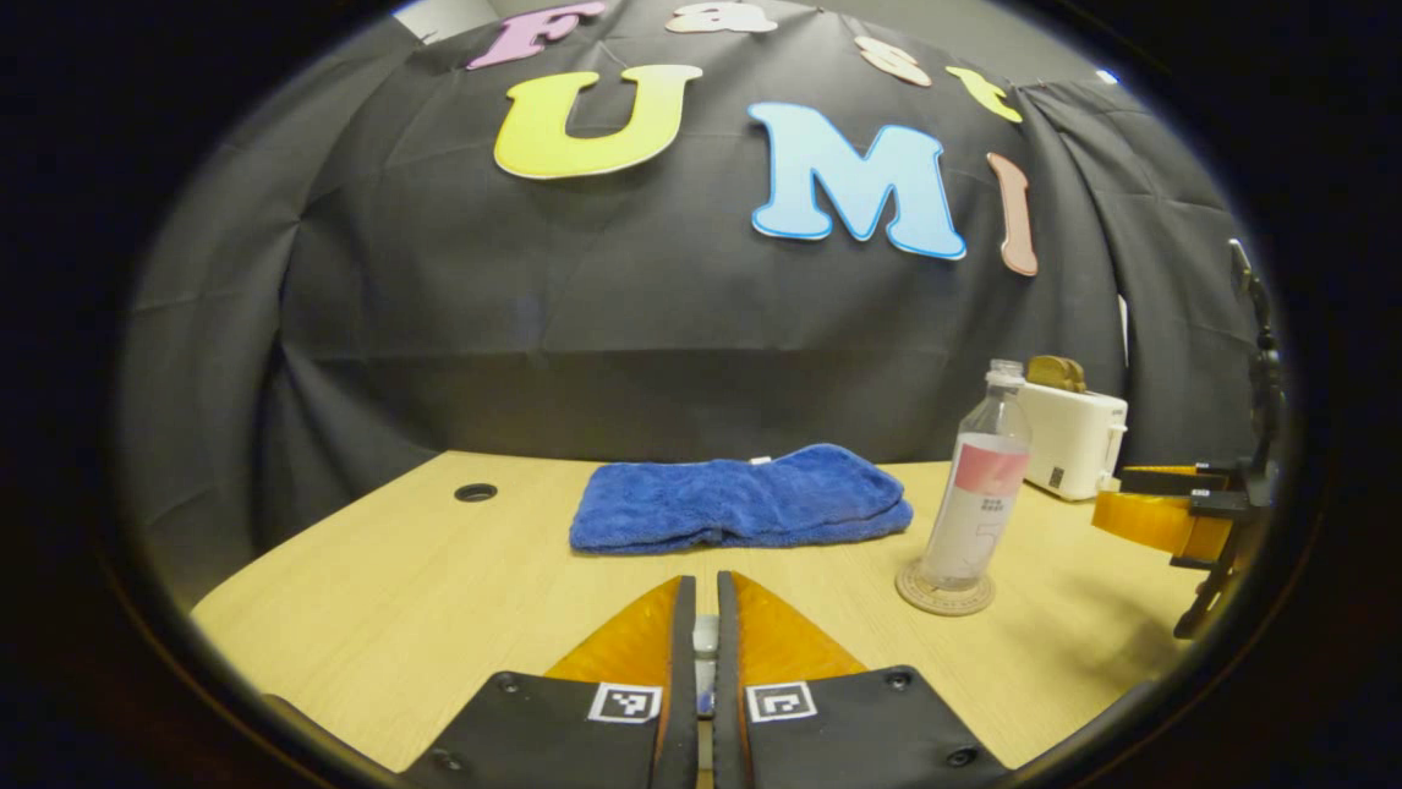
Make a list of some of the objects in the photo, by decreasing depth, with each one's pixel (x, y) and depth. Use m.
- blue letter M: [806, 149], 0.503 m
- blue towel: [819, 493], 0.413 m
- round wooden coaster: [910, 584], 0.266 m
- clear plastic bottle: [990, 459], 0.219 m

